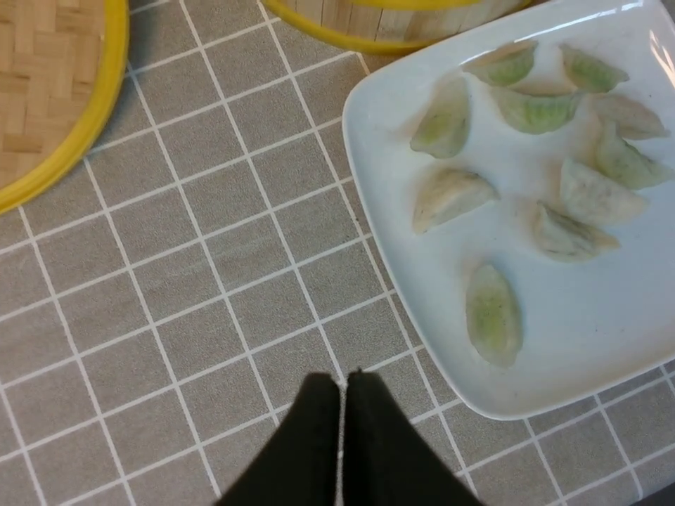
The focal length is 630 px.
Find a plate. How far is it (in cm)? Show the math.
Pixel: (616, 315)
Edge pixels: (481, 27), (639, 374)
Span in pixels = sqrt((639 - 481)^2 + (374 - 27)^2) = 381 px
Real span ≈ 23.8 cm
Distance from the camera = focal length * real span / span in pixels = 630 * 23.8 / 381 = 39.4 cm
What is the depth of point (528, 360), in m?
0.39
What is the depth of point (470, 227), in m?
0.40
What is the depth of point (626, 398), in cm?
39.9
